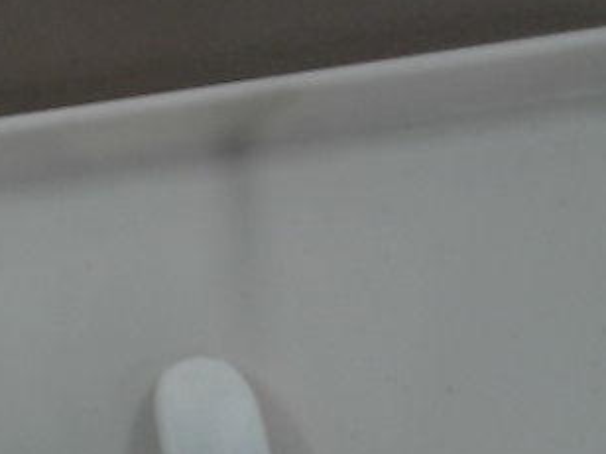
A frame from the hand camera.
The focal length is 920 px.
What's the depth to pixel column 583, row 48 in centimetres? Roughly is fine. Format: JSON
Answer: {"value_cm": 17}
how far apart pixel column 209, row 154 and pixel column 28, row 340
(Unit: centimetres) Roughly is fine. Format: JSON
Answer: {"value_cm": 5}
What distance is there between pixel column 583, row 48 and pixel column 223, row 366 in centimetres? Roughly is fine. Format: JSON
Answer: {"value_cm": 9}
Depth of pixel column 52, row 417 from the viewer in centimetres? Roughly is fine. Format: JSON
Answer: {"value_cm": 15}
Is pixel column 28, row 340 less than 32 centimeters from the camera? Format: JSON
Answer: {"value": true}
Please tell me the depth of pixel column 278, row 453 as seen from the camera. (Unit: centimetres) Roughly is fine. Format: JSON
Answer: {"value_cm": 16}
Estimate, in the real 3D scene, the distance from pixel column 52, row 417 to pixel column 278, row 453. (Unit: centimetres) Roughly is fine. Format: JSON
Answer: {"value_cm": 4}
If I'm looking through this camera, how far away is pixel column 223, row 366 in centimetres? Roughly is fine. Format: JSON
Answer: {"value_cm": 16}
